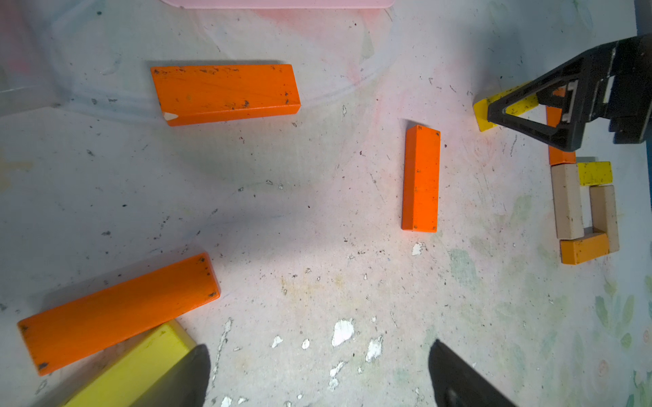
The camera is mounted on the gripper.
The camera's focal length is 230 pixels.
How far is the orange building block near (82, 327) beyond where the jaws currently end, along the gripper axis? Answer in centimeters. 2.2 centimetres
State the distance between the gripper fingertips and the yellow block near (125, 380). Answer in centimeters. 11.8 centimetres
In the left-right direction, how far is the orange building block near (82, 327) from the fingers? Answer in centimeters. left by 12.7 centimetres
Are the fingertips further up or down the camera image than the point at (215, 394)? up
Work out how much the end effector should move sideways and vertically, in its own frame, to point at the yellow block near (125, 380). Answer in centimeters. left by 10.8 centimetres / down by 4.5 centimetres
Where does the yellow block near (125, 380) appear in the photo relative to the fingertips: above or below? below
